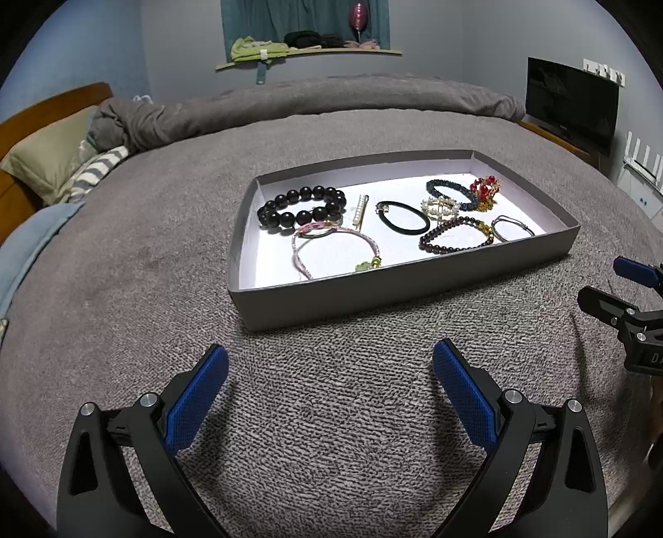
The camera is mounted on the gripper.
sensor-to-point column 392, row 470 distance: 8.9 centimetres
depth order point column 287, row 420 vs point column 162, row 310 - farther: point column 162, row 310
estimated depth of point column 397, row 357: 12.7 centimetres
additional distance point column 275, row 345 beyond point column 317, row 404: 2.8 centimetres
